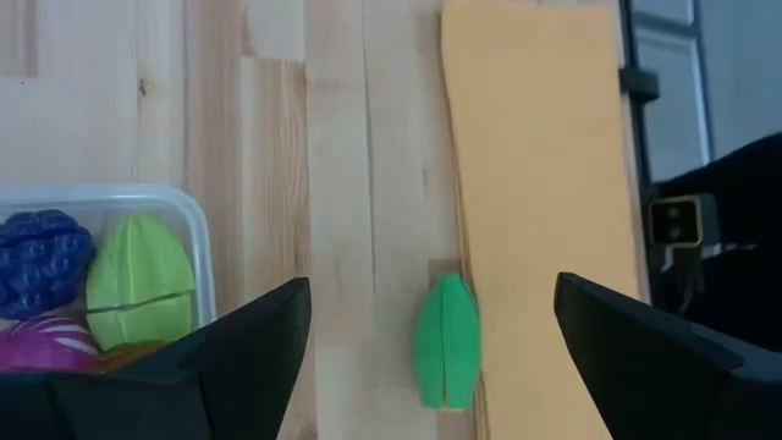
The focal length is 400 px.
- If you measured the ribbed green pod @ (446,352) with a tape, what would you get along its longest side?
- 3.4 in.
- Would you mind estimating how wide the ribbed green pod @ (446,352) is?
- 1.7 in.
